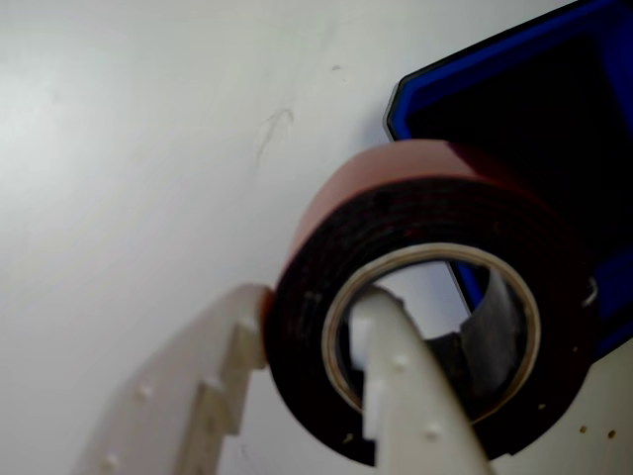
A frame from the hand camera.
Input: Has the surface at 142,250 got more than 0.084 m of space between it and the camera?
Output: Yes
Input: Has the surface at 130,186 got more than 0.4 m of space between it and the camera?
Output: No
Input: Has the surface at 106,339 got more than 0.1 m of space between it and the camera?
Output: Yes
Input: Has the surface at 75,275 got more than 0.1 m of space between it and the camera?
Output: Yes
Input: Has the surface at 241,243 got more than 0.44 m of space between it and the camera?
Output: No
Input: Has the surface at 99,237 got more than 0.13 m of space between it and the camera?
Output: Yes
